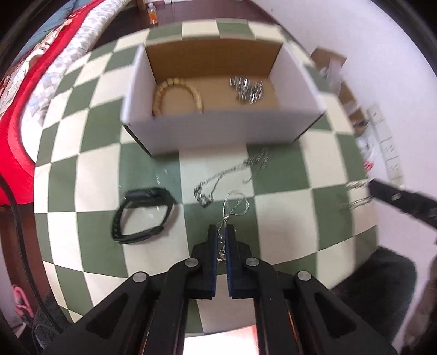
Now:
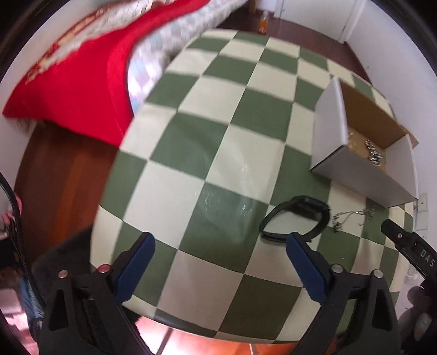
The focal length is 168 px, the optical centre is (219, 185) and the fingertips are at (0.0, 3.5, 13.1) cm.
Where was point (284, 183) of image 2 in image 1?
[124, 183]
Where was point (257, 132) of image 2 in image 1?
[98, 146]
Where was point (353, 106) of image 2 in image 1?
[185, 56]
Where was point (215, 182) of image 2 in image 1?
[81, 208]
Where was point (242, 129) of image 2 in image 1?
[88, 151]
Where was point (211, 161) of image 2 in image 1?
[75, 193]
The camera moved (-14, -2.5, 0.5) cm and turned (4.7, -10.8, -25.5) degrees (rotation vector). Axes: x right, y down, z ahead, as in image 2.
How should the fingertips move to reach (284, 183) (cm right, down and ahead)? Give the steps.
Match in image 1: (124, 183)
Lens distortion: too large to triangulate
Depth ≈ 18.5 cm
Right of the camera ≈ 7.5 cm
Down from the camera ≈ -0.2 cm
Offset = (right, down, depth) − fingertips = (7.5, -0.2, 18.5) − (0.0, 3.5, 13.1) = (7.5, -3.7, 5.4) cm
Would closing now pinch that exact spot? no
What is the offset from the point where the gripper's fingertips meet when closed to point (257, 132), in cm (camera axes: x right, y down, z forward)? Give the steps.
Match in image 1: (98, 146)
Lens distortion: too large to triangulate
Depth ≈ 20.2 cm
Right of the camera ≈ 4.7 cm
Down from the camera ≈ -6.8 cm
Offset = (right, down, depth) − fingertips = (4.7, -6.8, 20.2) − (0.0, 3.5, 13.1) = (4.7, -10.3, 7.1) cm
Would closing now pinch that exact spot? no
